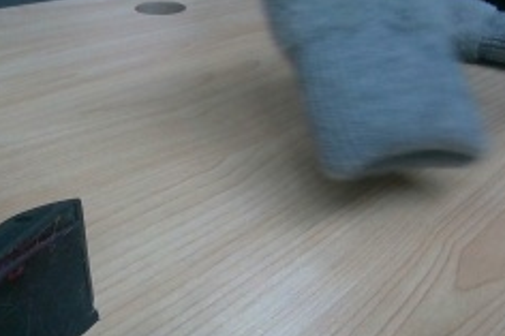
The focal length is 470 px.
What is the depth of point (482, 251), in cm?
19.8
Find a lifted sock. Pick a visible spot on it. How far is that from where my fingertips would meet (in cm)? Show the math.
Where the fingertips would meet: pixel (311, 234), depth ~ 11.4 cm
Lifted sock: pixel (375, 52), depth ~ 20.6 cm
Ahead = object depth - fingertip depth = 20.6 - 11.4 = 9.2 cm
Right of the fingertips ~ 3.6 cm
Down from the fingertips ~ -7.5 cm
Distance = sqrt(ahead**2 + right**2 + down**2) = sqrt(9.2**2 + 3.6**2 + (-7.5)**2) = 12.4 cm
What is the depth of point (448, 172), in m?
0.25
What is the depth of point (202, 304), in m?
0.17
